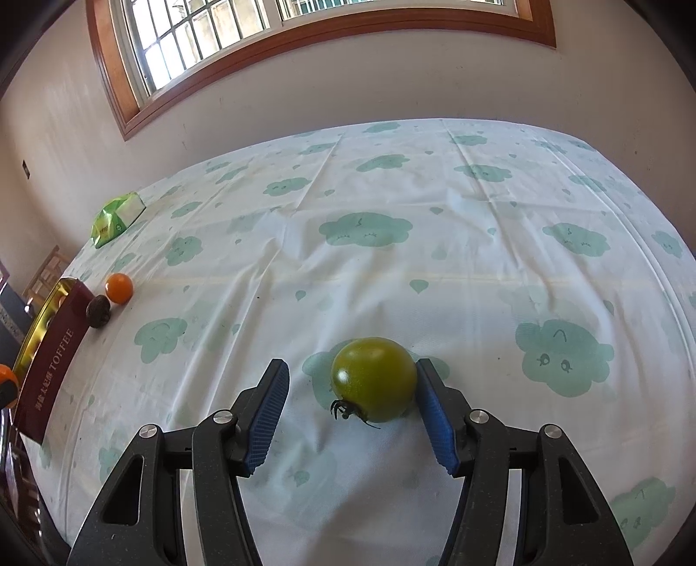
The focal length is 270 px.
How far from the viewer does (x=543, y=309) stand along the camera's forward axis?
130mm

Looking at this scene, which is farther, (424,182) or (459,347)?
(424,182)

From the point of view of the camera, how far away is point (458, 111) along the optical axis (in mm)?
539

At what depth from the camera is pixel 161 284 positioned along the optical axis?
22.7 centimetres

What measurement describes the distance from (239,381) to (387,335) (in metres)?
0.089

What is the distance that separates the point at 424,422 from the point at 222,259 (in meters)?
0.212

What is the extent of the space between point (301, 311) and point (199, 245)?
173mm

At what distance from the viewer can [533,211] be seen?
190 millimetres

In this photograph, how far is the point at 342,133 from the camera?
420 mm

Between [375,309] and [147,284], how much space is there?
25.3 centimetres

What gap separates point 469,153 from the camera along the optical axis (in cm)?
28.4

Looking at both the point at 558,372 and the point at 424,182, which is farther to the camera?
the point at 424,182

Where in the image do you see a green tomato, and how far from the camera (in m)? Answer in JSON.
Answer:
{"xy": [373, 378], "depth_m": 0.099}

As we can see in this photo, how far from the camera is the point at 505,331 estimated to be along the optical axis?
128 mm

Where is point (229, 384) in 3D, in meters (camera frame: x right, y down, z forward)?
(-0.071, 0.052, 0.140)

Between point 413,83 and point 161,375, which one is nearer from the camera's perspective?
point 161,375

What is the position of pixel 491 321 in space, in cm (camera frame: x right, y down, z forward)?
(8.0, 1.5, 13.4)

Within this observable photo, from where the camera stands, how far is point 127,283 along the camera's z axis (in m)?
0.220
